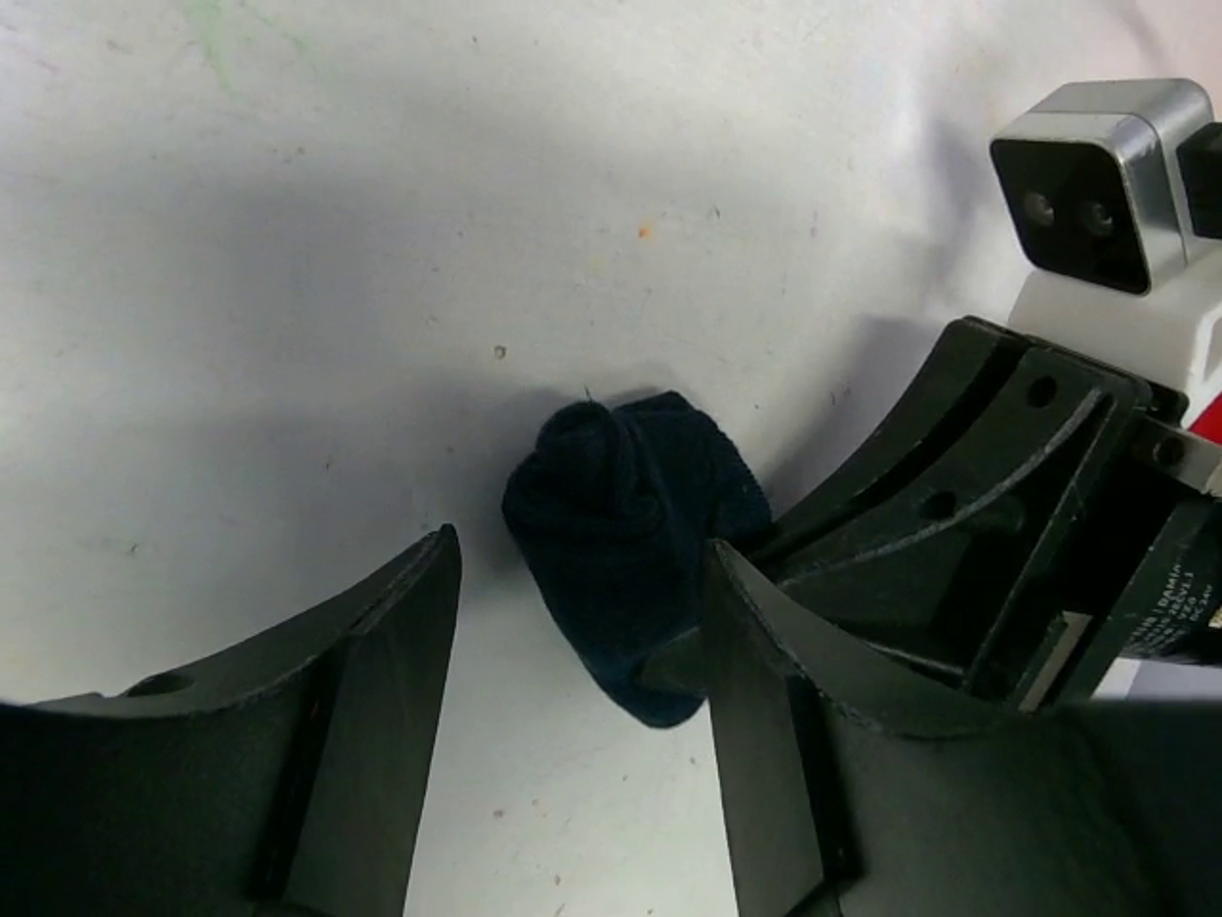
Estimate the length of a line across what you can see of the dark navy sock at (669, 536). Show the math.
Physical size ≈ 6.1 cm
Endpoints: (550, 608), (757, 484)
Apparent size = √((757 - 550)² + (608 - 484)²) = 241 px
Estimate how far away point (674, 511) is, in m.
0.169
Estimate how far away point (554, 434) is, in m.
0.163
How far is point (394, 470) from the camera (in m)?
0.152
